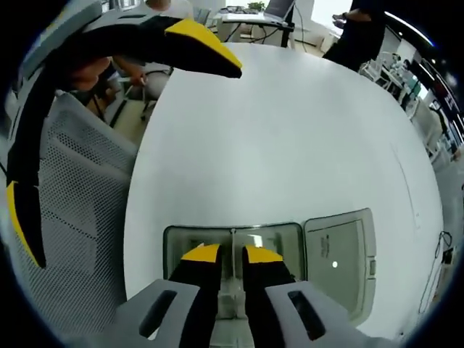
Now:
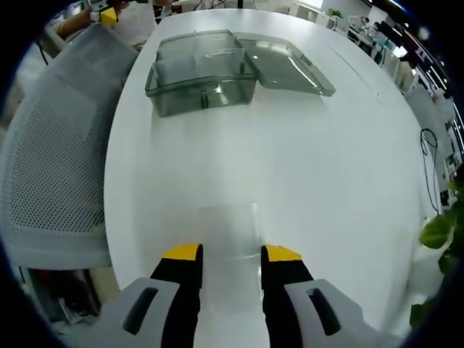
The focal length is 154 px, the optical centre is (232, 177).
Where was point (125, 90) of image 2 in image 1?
[127, 268]
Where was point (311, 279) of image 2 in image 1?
on the gripper
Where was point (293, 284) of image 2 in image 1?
on the gripper
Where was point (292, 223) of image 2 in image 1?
out of view
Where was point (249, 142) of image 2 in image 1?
out of view
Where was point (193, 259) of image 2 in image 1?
on the gripper
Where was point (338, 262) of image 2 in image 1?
out of view
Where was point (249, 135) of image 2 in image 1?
out of view
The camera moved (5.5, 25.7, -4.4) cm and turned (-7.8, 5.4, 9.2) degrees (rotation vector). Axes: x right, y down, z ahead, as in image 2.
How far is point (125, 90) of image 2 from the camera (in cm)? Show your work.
Same point in image 1: (127, 268)
Lens distortion: too large to triangulate
Depth by eye ≈ 17.7 cm
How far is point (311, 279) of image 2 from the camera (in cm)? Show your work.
Same point in image 1: it moves with the camera, so can't triangulate
Depth by eye ≈ 5.4 cm
